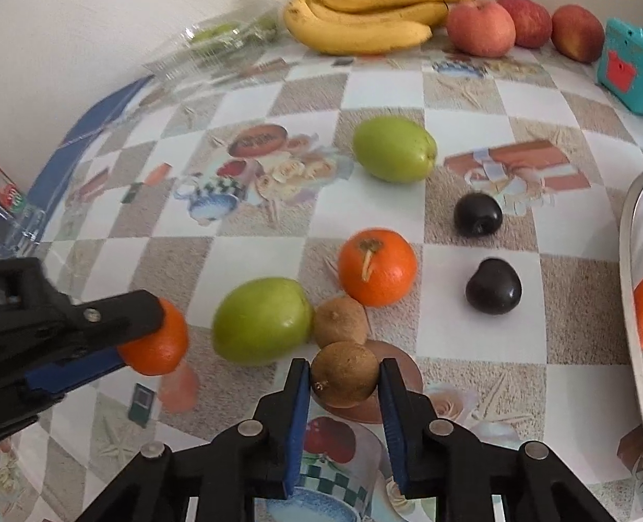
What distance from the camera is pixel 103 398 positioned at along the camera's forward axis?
16.6 cm

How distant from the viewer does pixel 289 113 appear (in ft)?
0.830

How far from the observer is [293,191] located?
20.7 centimetres

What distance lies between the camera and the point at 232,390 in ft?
0.493

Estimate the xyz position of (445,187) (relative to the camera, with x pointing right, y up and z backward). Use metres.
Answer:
(0.074, 0.045, -0.179)

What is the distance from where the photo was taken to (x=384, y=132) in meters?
0.167

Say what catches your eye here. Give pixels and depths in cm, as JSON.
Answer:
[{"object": "brown kiwi", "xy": [345, 374], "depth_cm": 10.9}]

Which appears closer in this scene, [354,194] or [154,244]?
[354,194]

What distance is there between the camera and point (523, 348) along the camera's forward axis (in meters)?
0.125

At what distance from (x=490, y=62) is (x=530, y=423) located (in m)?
0.312

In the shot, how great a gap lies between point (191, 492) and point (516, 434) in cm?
13.0

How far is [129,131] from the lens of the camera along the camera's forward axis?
1.101 ft

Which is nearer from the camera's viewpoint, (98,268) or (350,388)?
(350,388)

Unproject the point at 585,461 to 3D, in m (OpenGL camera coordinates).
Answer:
(0.123, -0.091, -0.087)

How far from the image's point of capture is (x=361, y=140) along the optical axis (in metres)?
0.176

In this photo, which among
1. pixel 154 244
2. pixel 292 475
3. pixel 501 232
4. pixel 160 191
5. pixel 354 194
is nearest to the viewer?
pixel 292 475

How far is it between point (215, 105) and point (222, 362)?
26.7cm

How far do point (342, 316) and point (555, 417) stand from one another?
113 millimetres
